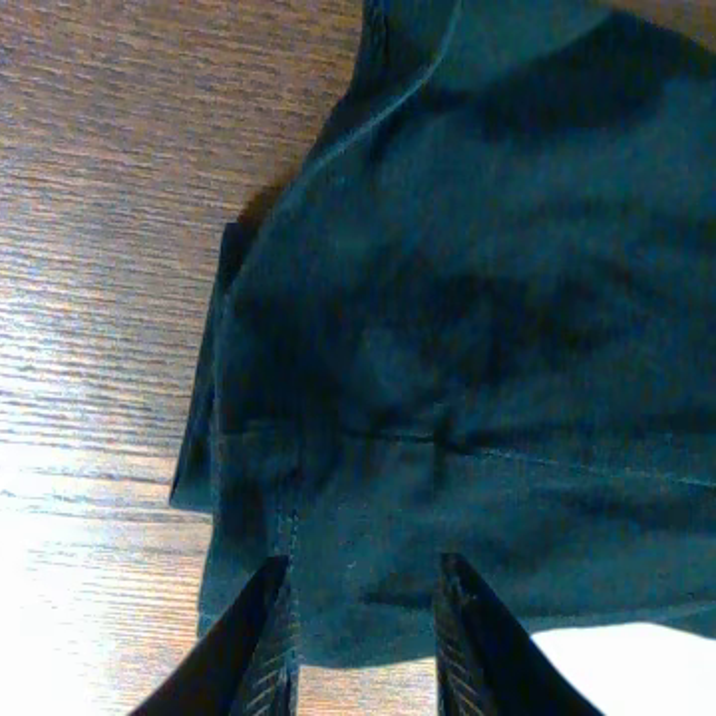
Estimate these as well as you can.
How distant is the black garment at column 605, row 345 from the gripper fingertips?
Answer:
78 millimetres.
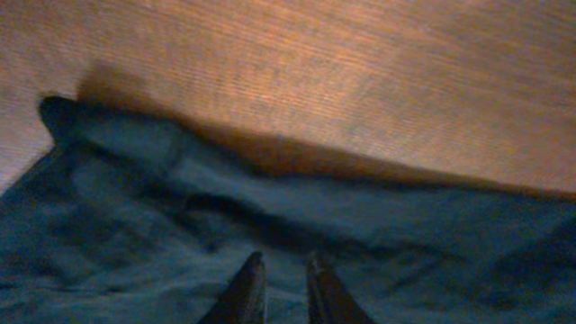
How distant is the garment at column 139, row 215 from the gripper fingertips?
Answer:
84 millimetres.
